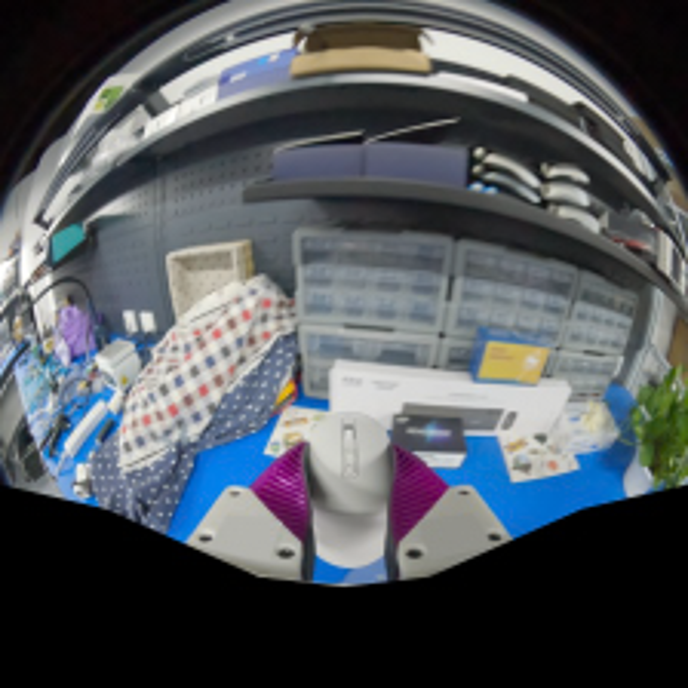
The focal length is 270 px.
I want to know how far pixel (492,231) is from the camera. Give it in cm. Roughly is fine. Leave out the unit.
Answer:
51
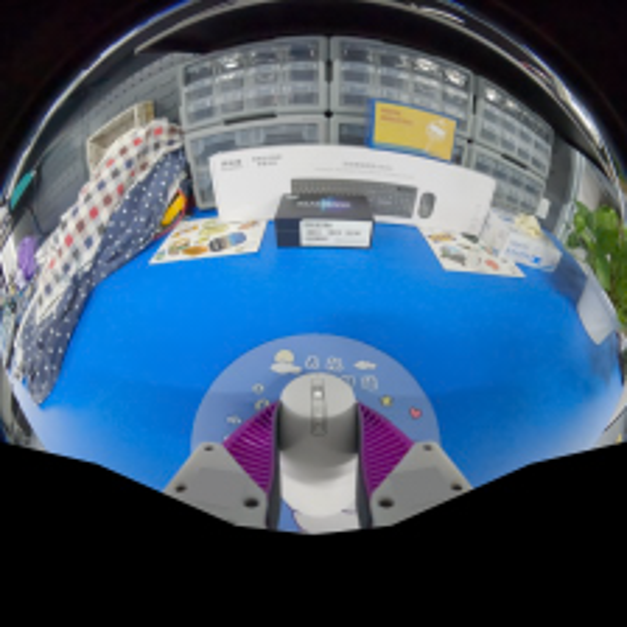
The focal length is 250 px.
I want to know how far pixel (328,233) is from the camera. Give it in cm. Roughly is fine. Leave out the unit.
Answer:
35
